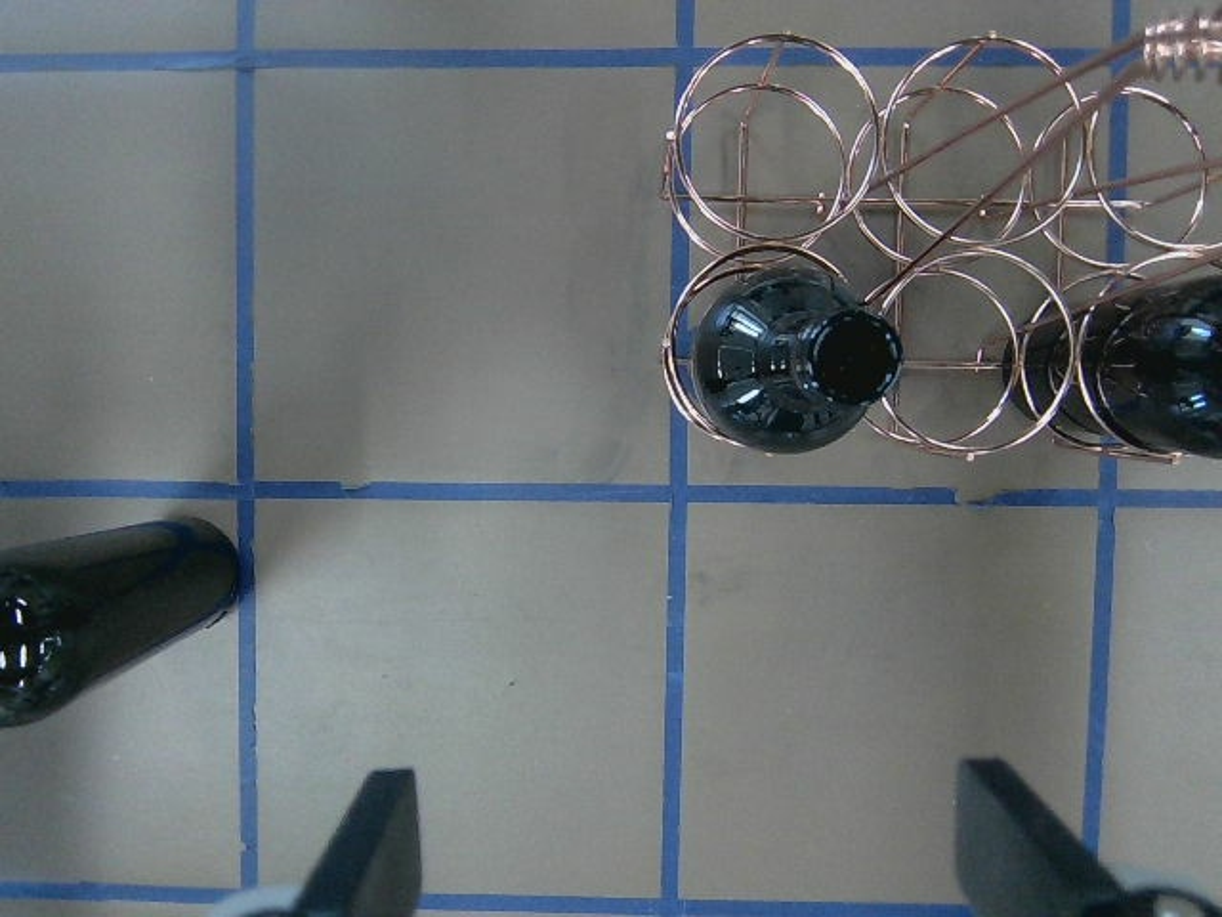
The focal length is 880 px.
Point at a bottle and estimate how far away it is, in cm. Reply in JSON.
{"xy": [791, 362], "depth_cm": 26.0}
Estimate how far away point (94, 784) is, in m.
0.513
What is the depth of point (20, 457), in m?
0.504
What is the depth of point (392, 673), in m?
0.505
